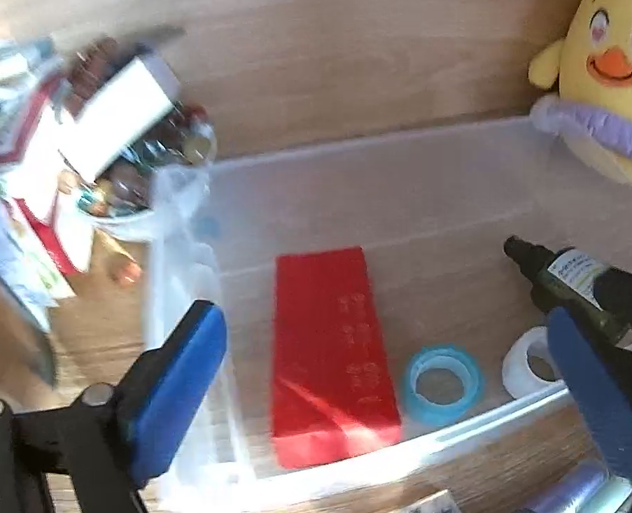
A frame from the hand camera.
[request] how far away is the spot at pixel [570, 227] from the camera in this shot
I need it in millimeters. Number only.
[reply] 256
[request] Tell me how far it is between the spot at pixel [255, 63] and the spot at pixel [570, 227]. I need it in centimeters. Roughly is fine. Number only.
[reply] 25
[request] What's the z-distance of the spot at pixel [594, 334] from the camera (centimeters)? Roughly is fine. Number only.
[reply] 8
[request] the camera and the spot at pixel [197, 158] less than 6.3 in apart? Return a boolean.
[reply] false
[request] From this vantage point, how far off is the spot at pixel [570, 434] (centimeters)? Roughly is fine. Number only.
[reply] 18
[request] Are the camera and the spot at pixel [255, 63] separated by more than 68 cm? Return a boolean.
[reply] false
